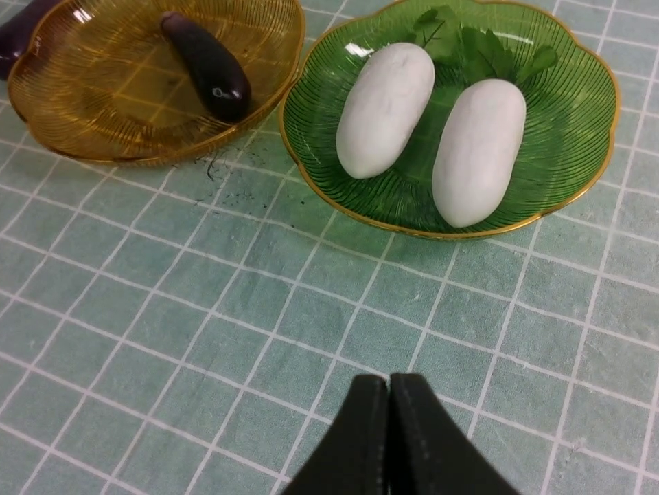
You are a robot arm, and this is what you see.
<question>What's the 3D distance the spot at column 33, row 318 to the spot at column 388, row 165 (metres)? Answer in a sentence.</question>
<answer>The Euclidean distance from the spot at column 33, row 318 to the spot at column 388, row 165 measures 0.277 m.</answer>
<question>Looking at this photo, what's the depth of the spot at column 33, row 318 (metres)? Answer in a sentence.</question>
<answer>The photo places the spot at column 33, row 318 at a depth of 0.455 m.</answer>
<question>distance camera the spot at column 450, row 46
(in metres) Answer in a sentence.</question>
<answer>As far as I can tell, the spot at column 450, row 46 is 0.514 m from the camera.</answer>
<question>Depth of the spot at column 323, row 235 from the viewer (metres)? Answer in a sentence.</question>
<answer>The camera sees the spot at column 323, row 235 at a depth of 0.457 m.</answer>
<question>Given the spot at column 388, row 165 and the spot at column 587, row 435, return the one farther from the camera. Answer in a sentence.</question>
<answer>As for the spot at column 388, row 165 and the spot at column 587, row 435, the farther away is the spot at column 388, row 165.</answer>
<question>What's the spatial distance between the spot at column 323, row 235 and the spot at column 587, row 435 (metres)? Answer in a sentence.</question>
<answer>The real-world distance between the spot at column 323, row 235 and the spot at column 587, row 435 is approximately 0.220 m.</answer>
